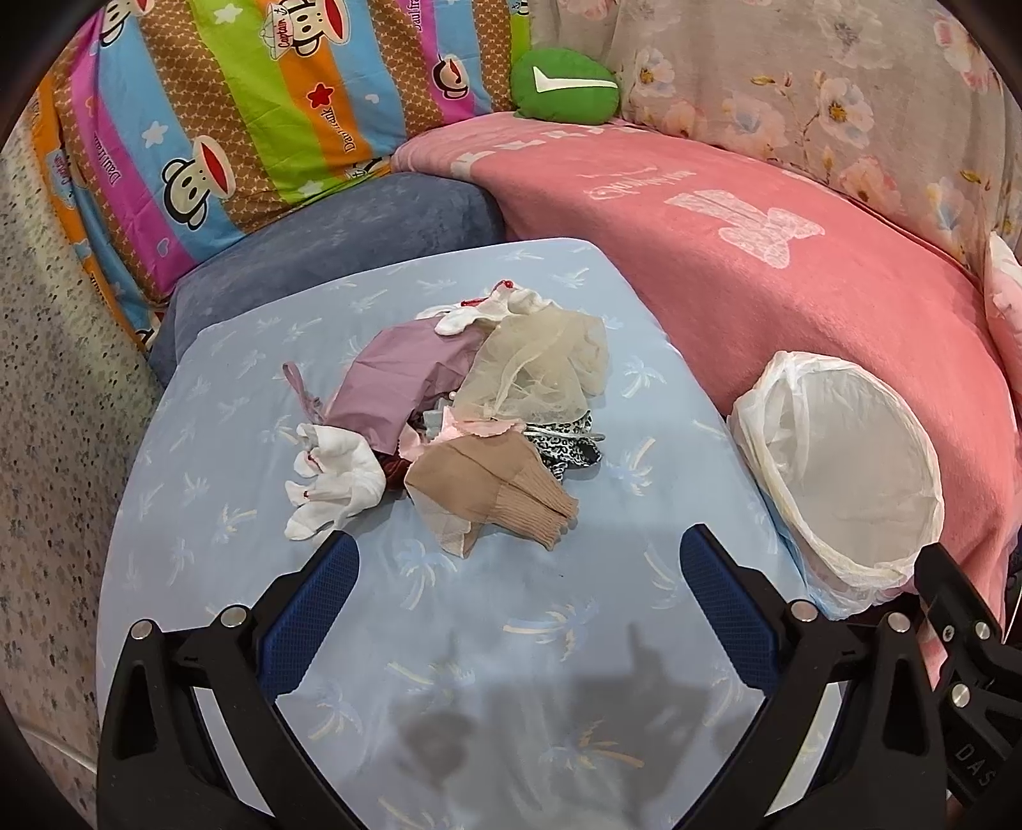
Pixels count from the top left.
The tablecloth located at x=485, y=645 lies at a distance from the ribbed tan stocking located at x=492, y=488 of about 9.9cm.
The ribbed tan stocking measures 6.5cm across.
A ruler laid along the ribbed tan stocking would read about 10.5cm.
